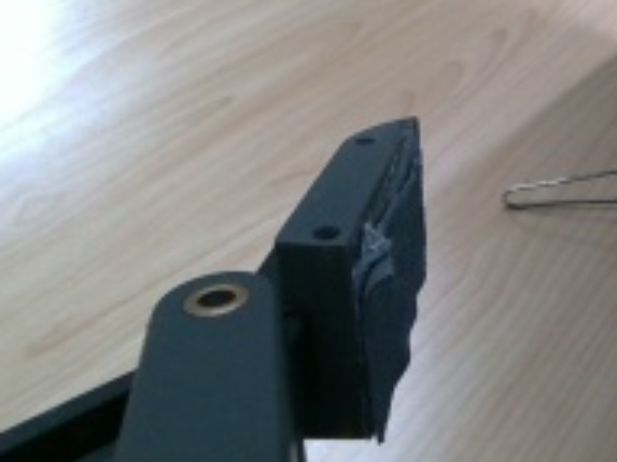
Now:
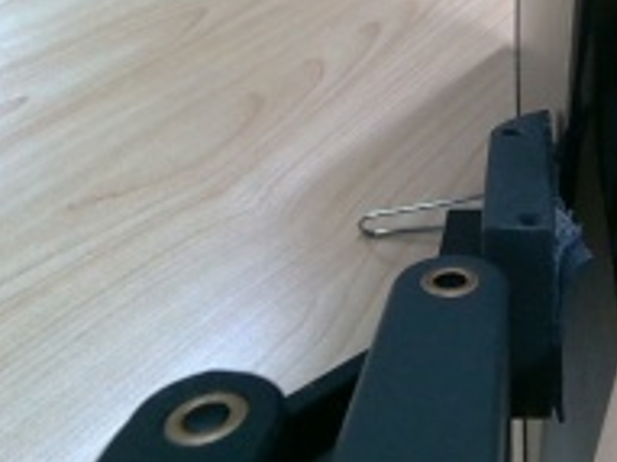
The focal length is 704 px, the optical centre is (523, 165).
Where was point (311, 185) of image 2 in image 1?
[460, 166]
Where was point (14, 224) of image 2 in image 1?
[234, 195]
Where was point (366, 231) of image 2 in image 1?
[509, 203]
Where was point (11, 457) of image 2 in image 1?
hidden
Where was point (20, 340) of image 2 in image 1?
hidden
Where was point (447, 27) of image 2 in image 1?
[565, 31]
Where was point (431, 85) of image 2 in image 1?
[554, 81]
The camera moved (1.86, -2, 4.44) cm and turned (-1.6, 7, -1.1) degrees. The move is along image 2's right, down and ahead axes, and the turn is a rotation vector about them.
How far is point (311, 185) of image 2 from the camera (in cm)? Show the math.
Match in image 1: (460, 166)
Lens distortion: small
Without the rotation = (460, 166) rotated by (1.6, -7, 1.1) degrees = (372, 144)
Shift in x = 372 - 311 = 61 px
Pixels from centre = 372 - 523 = -151 px
Depth = (focal length · move right - pixels from centre · move ahead) / shift = (704 · 1.86 - (-151) · 4.44) / 61 = (1309.44 - (-670.44)) / 61 = 1979.88 / 61 = 32.5 cm
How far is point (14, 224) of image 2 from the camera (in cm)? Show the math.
Match in image 1: (234, 195)
Lens distortion: small
Without the rotation = (234, 195) rotated by (1.6, -7, 1.1) degrees = (128, 170)
Shift in x = 128 - 14 = 114 px
Pixels from centre = 128 - 523 = -395 px
Depth = (focal length · move right - pixels from centre · move ahead) / shift = (704 · 1.86 - (-395) · 4.44) / 114 = (1309.44 - (-1753.8)) / 114 = 3063.24 / 114 = 26.9 cm
